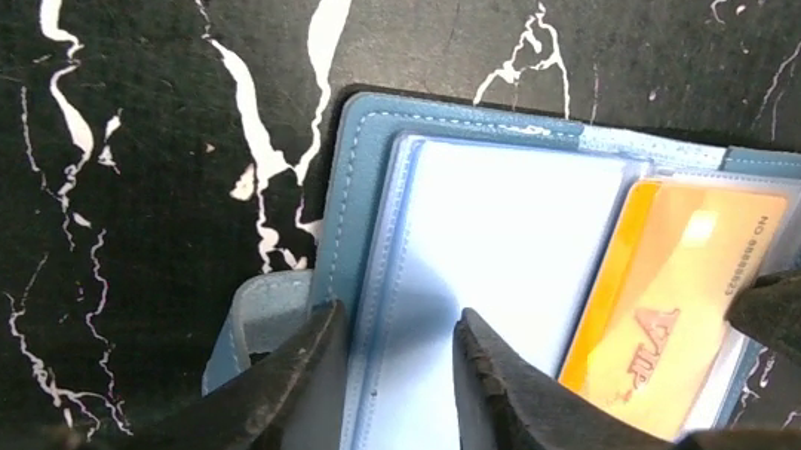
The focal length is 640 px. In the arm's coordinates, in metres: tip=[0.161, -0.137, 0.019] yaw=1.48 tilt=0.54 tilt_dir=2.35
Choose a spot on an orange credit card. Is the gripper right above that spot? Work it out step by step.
Orange credit card: at (691, 238)
Going straight down, the gripper lands at: (394, 314)
Gap right in the picture ≈ 0.087 m
Gap up in the picture ≈ 0.004 m
Picture right, in the arm's axes = (cos(yaw), sin(yaw)) = (cos(1.48), sin(1.48)) = (0.091, 0.996)
Picture up, in the arm's axes = (-sin(yaw), cos(yaw)) = (-0.996, 0.091)
Move = gap right × picture right + gap up × picture up = 0.087 × (0.091, 0.996) + 0.004 × (-0.996, 0.091) = (0.004, 0.087) m
Goal = tip + move = (0.161, -0.137) + (0.004, 0.087) = (0.165, -0.050) m
Length of the move = √(0.004² + 0.087²) = 0.087 m
Lined up (within 0.02 m)? 0.087 ≥ 0.02, so no
